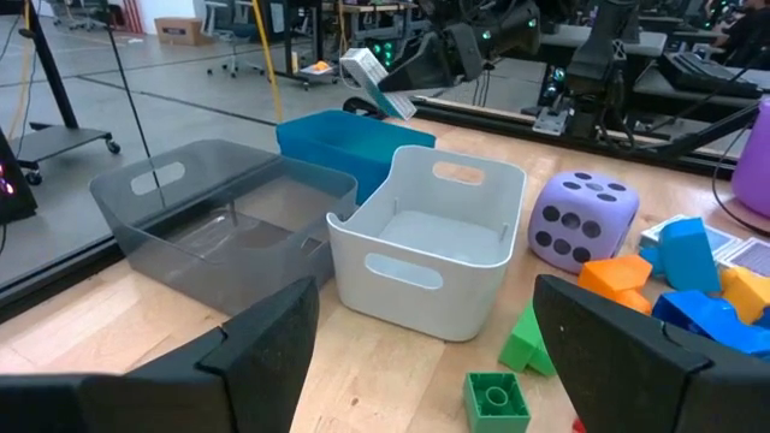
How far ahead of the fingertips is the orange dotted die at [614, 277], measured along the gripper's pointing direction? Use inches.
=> I'd say 7.9 inches.
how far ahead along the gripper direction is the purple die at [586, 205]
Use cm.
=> About 23.5 centimetres.
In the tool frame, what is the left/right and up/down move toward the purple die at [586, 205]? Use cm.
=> The alignment correction needed for the purple die at [586, 205] in the gripper's own frame is 16.6 centimetres to the right and 5.0 centimetres down.
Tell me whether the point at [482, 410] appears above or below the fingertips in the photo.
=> In the photo, the point at [482, 410] is below the fingertips.
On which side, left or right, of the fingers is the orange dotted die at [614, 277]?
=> It's right for the orange dotted die at [614, 277].
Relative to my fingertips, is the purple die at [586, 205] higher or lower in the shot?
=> In the shot, the purple die at [586, 205] appears higher than the fingertips.
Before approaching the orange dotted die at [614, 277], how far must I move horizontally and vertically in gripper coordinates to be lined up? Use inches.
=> You'd move 7.2 inches to the right and 4.1 inches down.
